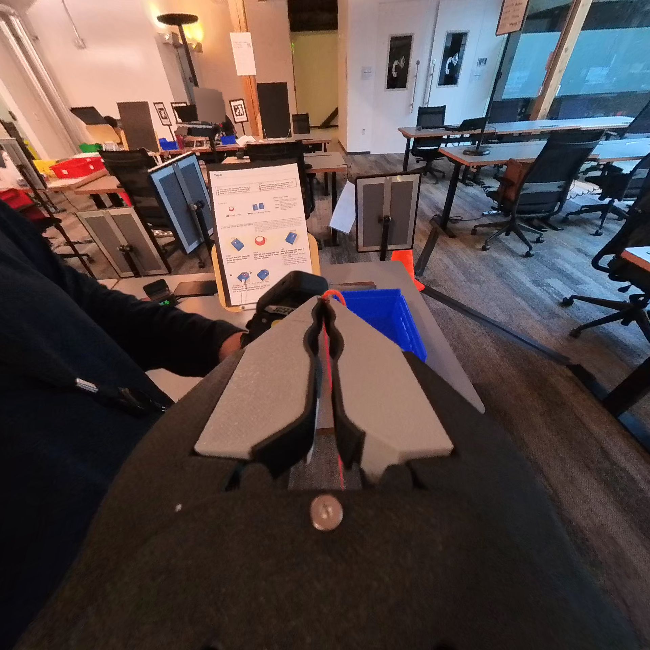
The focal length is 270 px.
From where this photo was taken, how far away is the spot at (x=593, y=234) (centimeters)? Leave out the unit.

296.5

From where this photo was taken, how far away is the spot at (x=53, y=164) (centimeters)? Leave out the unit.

277.0

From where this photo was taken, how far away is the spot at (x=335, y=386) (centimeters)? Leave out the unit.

8.2

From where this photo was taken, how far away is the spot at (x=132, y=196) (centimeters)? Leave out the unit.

244.9

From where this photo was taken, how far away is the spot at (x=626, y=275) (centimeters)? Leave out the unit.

157.4

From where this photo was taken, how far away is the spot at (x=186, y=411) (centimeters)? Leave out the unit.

7.3

